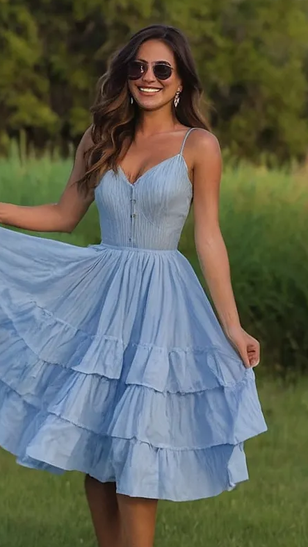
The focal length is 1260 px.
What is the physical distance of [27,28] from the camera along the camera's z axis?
39996mm

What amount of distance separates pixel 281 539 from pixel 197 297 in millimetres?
1683

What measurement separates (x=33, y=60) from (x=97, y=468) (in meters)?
36.1

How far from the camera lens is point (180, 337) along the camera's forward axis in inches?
158

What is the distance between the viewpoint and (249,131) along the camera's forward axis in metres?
42.0

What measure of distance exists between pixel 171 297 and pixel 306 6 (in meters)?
56.2

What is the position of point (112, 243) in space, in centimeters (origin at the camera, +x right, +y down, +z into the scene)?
(-14, -10, 421)

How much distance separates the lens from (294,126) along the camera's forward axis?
42.8 metres

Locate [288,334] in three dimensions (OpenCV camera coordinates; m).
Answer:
(1.08, 0.48, 10.25)

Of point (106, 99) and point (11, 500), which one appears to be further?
point (11, 500)

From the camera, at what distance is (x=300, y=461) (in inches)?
289

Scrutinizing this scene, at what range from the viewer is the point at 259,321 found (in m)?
10.3

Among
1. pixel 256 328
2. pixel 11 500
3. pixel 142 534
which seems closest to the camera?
pixel 142 534

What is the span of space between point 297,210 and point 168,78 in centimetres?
711

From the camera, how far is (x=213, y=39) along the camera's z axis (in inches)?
1666

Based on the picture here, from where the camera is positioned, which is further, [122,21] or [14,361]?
[122,21]

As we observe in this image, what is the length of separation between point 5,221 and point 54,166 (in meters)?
7.88

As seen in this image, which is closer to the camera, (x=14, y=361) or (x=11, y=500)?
(x=14, y=361)

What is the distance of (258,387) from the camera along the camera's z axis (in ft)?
31.8

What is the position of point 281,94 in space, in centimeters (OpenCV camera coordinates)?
(431, -601, 4232)

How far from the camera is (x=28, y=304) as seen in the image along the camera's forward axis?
4319 mm

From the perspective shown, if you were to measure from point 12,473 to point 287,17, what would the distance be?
127ft

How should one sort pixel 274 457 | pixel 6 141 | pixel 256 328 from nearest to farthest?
1. pixel 274 457
2. pixel 256 328
3. pixel 6 141
